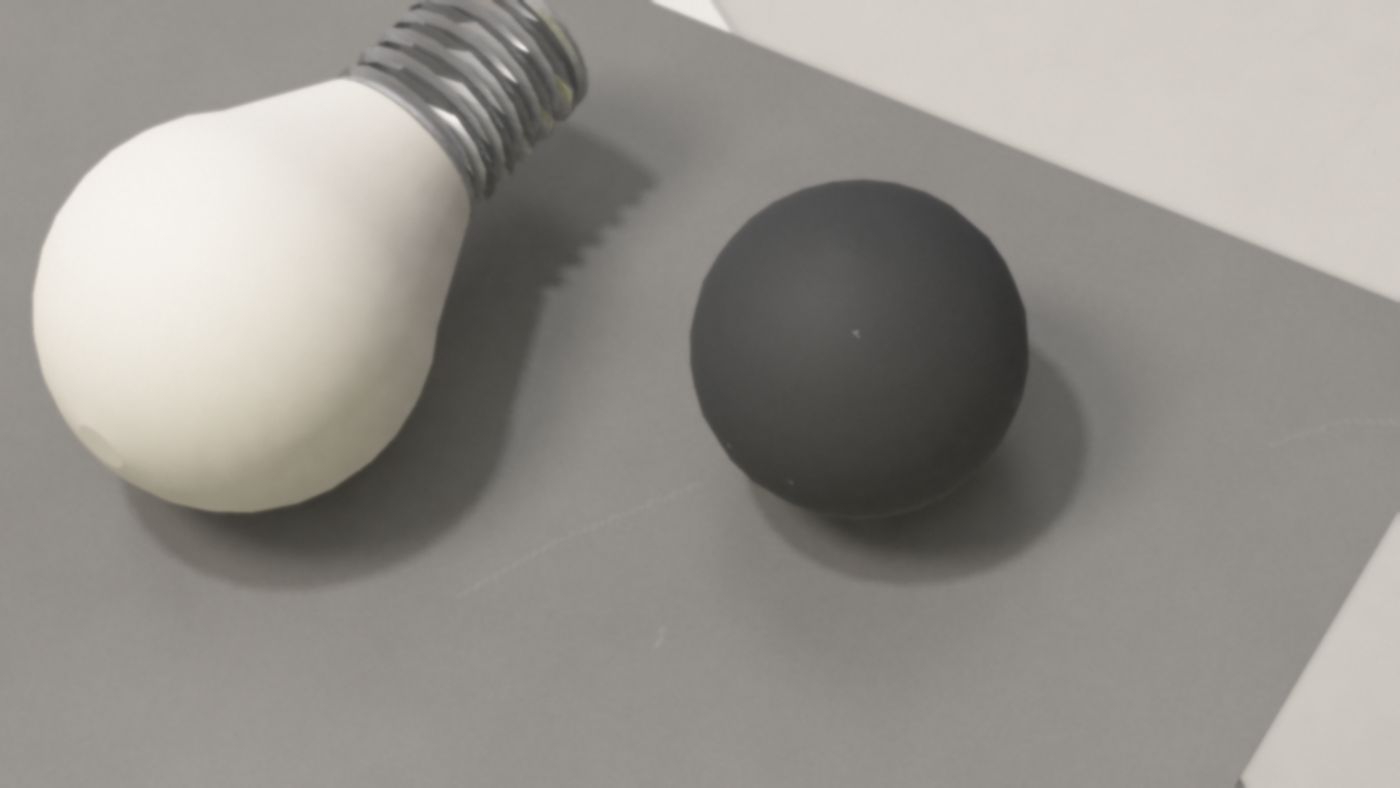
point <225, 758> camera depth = 44.3 centimeters
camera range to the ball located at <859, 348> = 42.3 centimeters
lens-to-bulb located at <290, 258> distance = 42.9 centimeters
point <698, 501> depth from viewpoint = 45.9 centimeters
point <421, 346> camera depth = 44.5 centimeters
